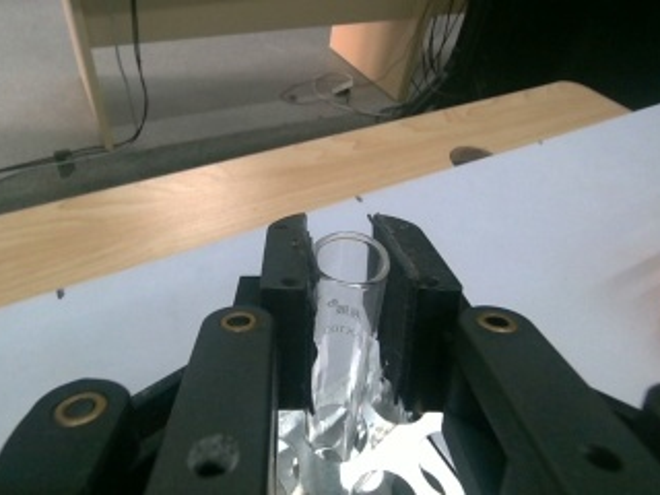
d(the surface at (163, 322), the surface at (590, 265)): 0.3 meters.
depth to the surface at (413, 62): 1.7 meters.
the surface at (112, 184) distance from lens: 1.3 meters.
